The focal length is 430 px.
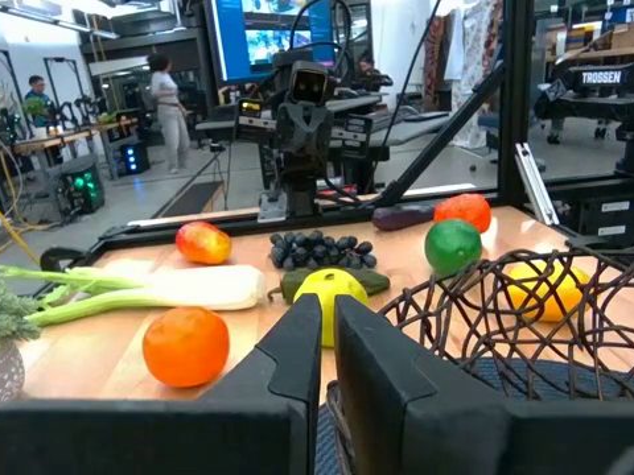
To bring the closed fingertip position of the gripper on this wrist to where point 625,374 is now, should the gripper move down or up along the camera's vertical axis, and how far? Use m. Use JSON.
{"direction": "down", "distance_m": 0.084}

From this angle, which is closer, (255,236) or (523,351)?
(523,351)

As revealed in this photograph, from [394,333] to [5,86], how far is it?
5965mm

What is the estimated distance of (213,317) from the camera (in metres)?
0.372

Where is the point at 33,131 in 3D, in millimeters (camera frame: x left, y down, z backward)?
(3340, -1256, -4784)

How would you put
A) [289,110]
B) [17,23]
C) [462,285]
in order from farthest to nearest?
[17,23] > [289,110] > [462,285]

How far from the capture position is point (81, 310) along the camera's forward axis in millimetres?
509

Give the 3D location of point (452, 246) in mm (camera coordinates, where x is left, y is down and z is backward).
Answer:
(-154, 10, -502)

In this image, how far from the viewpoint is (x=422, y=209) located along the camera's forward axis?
731 mm

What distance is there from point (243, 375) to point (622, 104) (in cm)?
91.3

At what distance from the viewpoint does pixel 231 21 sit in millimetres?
1414

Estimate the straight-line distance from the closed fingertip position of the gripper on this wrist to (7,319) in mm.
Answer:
340

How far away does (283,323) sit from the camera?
86mm

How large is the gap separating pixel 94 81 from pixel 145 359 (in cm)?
584.6

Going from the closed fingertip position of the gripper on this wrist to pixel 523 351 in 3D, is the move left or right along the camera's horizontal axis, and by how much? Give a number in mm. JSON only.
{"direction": "right", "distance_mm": 177}

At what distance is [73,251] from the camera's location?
2.185ft

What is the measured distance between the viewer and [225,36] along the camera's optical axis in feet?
4.603

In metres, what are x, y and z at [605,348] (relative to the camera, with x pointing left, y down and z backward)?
(-0.245, 0.095, -0.380)

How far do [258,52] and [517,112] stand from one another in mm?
1061

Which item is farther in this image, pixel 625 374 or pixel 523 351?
pixel 523 351

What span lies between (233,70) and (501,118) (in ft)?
3.263

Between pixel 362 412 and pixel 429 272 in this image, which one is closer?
pixel 362 412

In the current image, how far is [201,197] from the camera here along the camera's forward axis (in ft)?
15.570

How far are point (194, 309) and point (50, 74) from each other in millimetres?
5893

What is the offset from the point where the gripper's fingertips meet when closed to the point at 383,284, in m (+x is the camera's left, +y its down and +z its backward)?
(-0.075, 0.035, -0.399)

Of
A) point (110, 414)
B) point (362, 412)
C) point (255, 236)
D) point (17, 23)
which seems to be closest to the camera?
point (110, 414)

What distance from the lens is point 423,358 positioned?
7.1cm
